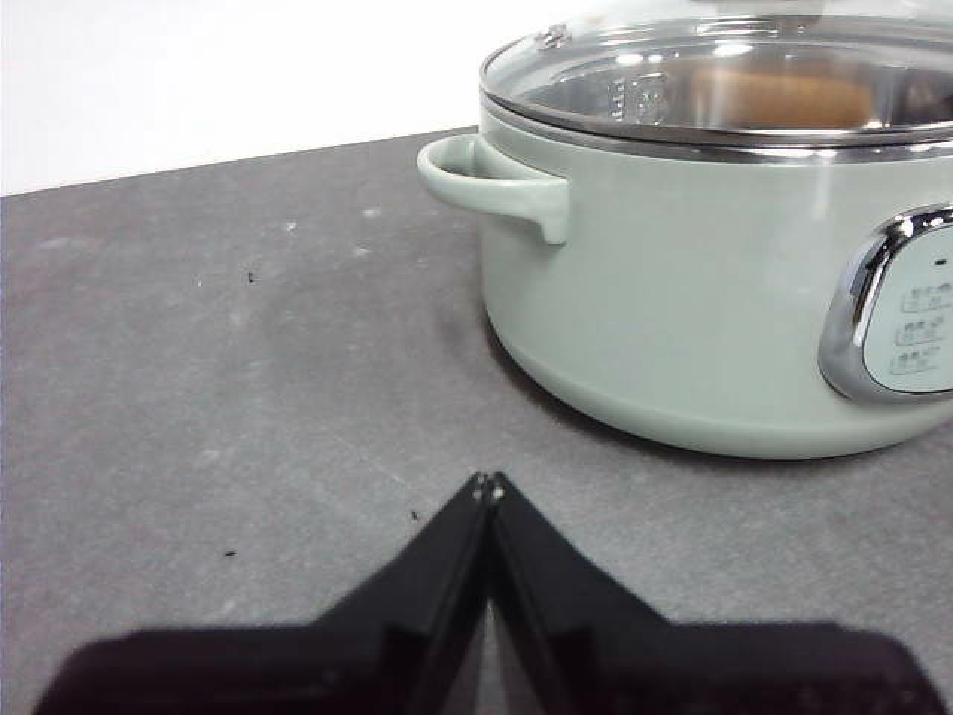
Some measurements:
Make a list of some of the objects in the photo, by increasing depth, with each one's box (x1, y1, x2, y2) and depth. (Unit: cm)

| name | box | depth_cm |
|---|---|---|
| light green electric pot | [418, 0, 953, 459] | 21.5 |
| orange-brown food item | [691, 67, 874, 128] | 37.1 |

